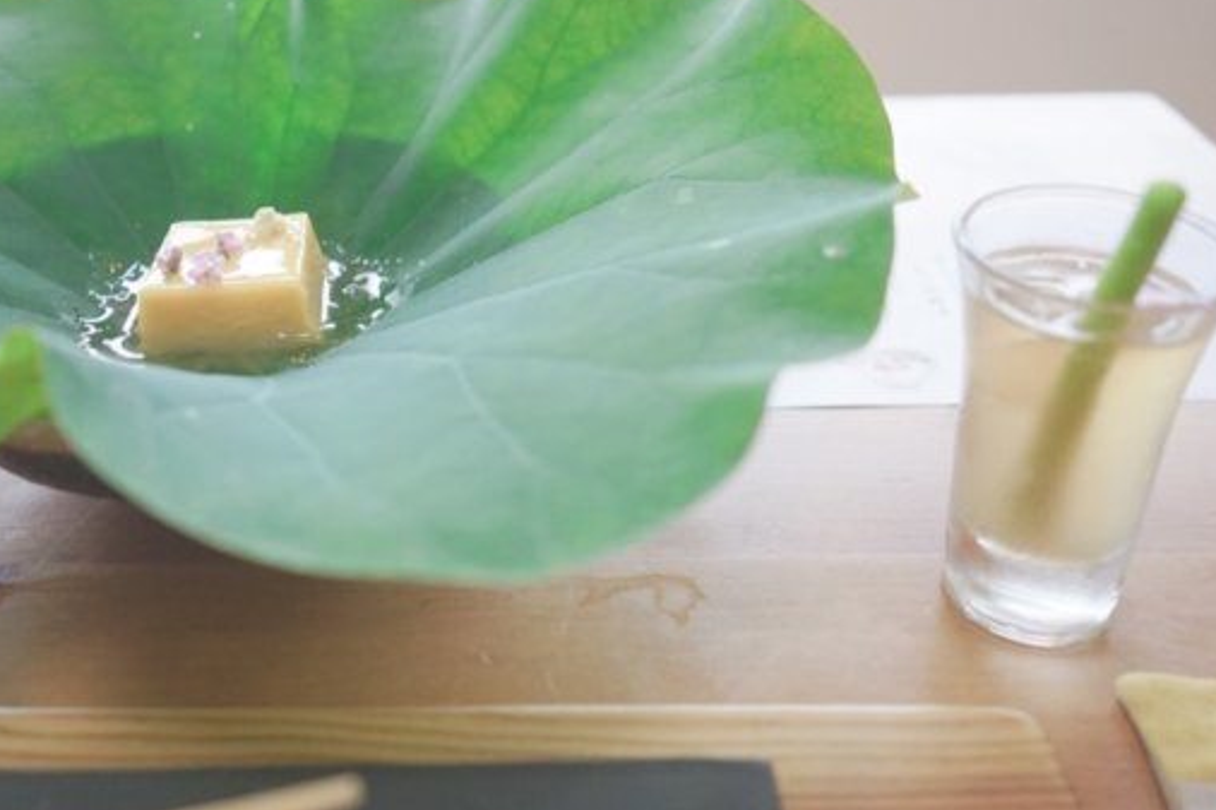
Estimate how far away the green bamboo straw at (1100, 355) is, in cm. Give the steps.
Edge pixels: (1170, 180), (1017, 526)
Real span ~ 13.1 cm
Span in pixels = sqrt((1170 - 1017)**2 + (526 - 180)**2) = 378 px
Focal length ~ 1450 px
Distance from the camera = focal length * real span / span in pixels = 1450 * 13.1 / 378 = 50.3 cm
